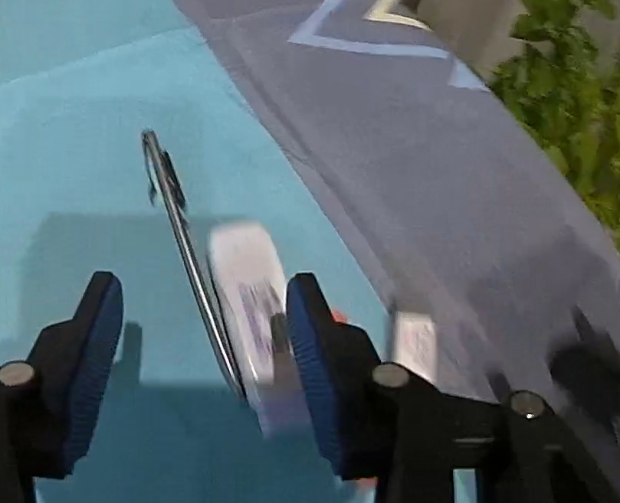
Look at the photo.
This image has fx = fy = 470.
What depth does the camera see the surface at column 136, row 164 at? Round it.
approximately 20 cm
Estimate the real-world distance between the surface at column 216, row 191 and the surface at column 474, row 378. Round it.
approximately 14 cm
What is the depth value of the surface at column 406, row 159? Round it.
approximately 23 cm
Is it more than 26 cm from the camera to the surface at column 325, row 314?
no
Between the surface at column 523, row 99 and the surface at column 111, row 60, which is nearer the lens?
the surface at column 111, row 60
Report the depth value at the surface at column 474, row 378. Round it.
approximately 18 cm
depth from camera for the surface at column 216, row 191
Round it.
approximately 20 cm
